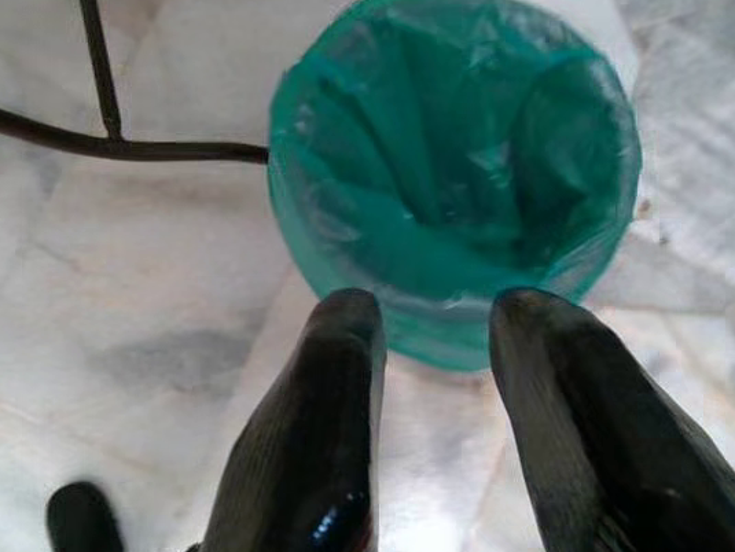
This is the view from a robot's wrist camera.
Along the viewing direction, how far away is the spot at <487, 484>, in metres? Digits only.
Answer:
0.636
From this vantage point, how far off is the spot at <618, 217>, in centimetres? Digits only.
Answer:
42.1
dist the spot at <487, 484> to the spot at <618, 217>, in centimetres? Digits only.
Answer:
36.2
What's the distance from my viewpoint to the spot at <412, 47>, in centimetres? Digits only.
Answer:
44.6
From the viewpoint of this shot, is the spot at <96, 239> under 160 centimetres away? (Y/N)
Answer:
Y
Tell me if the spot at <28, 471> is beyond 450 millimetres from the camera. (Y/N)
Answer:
Y
